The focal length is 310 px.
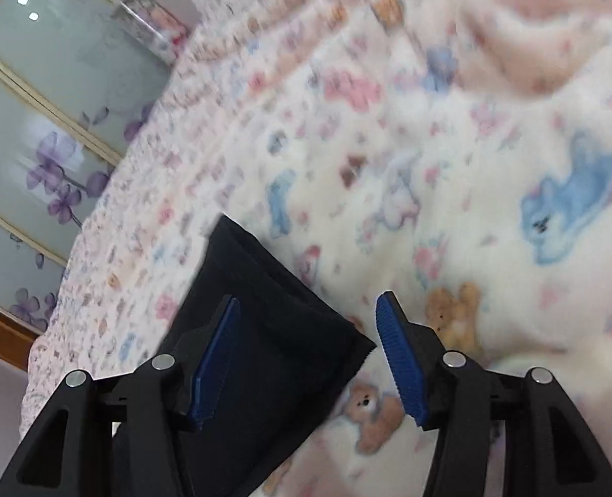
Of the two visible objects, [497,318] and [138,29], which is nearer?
[497,318]

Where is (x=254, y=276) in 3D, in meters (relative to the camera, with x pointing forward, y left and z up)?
(0.201, 0.033, -0.018)

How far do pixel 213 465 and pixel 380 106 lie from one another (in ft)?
0.826

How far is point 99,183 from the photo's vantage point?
1767 millimetres

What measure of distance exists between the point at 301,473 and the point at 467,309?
0.106 m

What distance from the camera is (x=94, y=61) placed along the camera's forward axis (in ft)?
4.684

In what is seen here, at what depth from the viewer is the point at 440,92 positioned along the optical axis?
149 mm

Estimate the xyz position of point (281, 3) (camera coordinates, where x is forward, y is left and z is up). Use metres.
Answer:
(0.415, 0.044, 0.419)

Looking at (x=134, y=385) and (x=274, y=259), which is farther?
(x=274, y=259)

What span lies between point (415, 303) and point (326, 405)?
62 mm

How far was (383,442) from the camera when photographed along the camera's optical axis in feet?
0.336

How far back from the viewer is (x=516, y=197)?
0.101m

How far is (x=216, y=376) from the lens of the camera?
8.1 centimetres

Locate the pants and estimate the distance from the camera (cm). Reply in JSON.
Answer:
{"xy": [274, 327], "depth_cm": 17.7}

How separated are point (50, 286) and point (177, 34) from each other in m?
1.993

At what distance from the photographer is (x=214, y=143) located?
37.9 cm

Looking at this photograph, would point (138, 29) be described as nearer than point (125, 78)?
Yes

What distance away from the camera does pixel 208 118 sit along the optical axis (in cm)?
45.8
